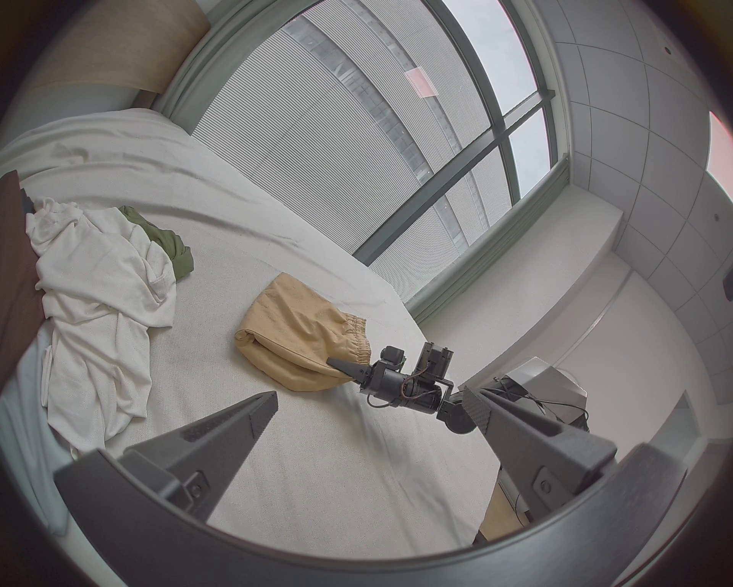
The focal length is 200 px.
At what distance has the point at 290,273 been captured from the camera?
1.700ft

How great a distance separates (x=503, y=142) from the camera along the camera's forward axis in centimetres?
119.1

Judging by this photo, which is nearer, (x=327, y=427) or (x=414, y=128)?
(x=327, y=427)

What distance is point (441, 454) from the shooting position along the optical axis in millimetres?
412

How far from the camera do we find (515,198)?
5.320 ft

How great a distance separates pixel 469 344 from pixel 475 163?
1619 mm

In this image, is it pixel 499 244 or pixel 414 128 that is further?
pixel 499 244

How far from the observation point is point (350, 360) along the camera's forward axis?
0.34m

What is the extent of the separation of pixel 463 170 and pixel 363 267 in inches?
40.73

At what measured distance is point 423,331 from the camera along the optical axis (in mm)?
2095

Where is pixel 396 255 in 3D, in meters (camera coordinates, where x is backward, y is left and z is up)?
(-1.535, -0.242, 0.303)

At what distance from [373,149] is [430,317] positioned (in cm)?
166.1

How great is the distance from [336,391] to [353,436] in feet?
0.29

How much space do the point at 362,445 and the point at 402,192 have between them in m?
1.47

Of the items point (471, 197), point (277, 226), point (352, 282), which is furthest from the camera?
point (471, 197)

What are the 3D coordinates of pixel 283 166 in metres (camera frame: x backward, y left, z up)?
(-0.931, 0.457, 0.704)

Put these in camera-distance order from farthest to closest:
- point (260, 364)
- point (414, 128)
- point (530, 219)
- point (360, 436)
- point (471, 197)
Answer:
point (530, 219), point (471, 197), point (414, 128), point (360, 436), point (260, 364)

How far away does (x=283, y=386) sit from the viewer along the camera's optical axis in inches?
10.72

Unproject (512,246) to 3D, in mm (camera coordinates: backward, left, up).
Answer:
(-1800, -1590, 510)

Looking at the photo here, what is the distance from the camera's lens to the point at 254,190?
0.76 metres

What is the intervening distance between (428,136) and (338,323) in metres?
1.40

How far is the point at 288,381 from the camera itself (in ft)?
0.90
